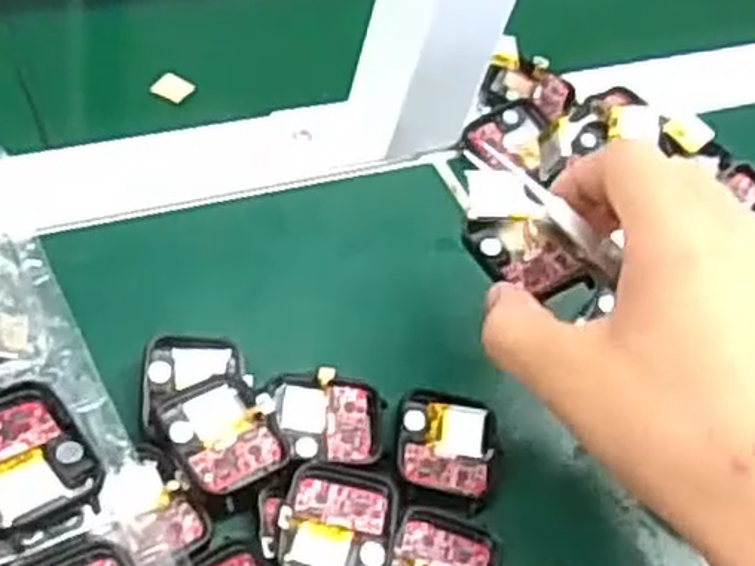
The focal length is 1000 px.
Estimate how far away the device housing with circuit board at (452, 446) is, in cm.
36.2
